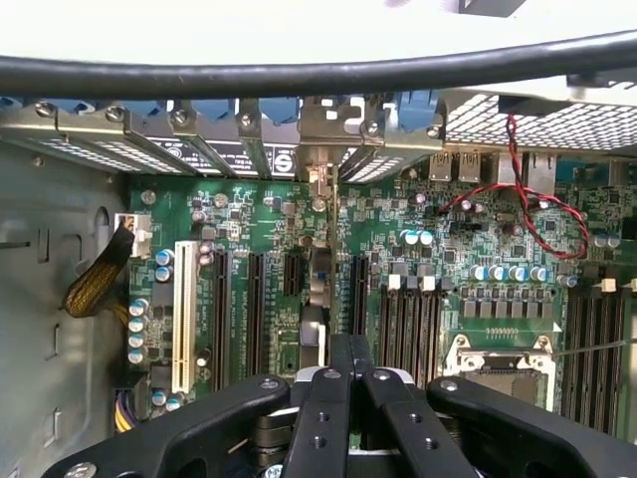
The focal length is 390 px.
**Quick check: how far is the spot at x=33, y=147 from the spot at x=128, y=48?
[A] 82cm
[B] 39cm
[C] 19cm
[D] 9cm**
D

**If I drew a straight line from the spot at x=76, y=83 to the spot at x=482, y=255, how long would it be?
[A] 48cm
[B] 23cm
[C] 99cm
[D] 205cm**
B

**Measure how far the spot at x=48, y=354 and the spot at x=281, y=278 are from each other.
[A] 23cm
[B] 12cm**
B

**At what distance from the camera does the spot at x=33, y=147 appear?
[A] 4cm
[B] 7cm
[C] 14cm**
C

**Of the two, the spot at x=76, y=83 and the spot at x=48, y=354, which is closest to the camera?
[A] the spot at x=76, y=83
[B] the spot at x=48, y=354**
A

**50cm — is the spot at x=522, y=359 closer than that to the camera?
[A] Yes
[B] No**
A

